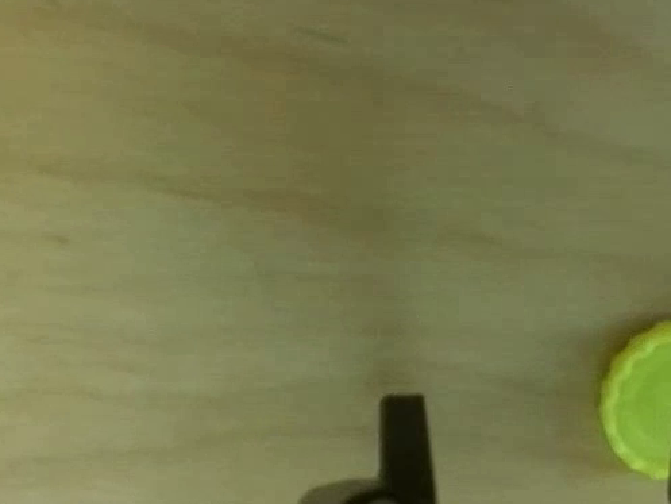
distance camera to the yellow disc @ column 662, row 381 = 17 cm
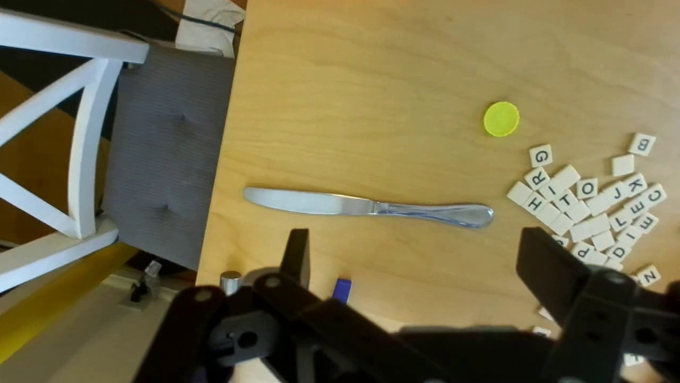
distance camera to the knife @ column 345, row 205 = 39 cm
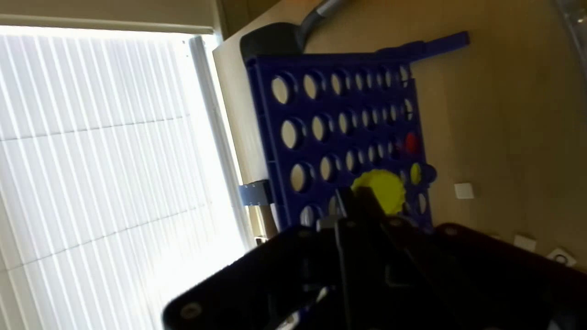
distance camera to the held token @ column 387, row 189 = 17 cm
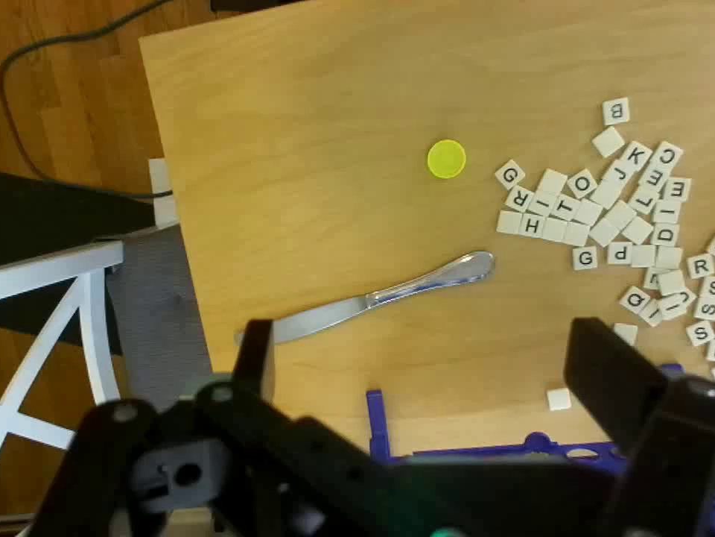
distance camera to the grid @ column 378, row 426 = 51 cm
